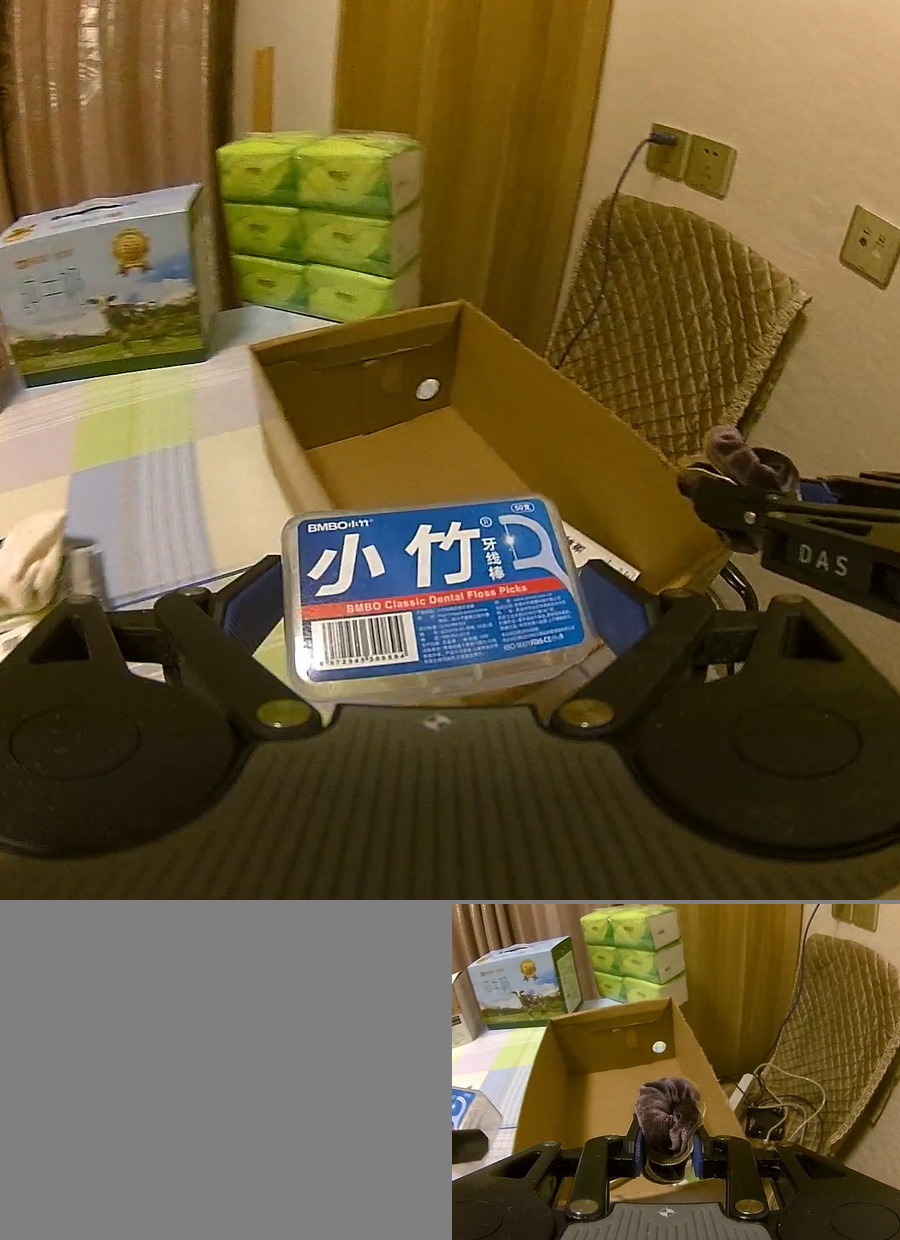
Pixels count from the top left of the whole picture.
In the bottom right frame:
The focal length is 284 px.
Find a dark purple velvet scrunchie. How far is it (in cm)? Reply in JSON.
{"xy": [669, 1117], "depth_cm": 12.4}
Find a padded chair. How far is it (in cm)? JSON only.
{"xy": [856, 1038], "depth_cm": 56.0}
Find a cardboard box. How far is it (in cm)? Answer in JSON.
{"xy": [606, 1083], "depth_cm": 50.5}
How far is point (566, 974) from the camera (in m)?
0.66
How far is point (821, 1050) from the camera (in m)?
0.69
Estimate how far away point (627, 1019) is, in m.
0.48
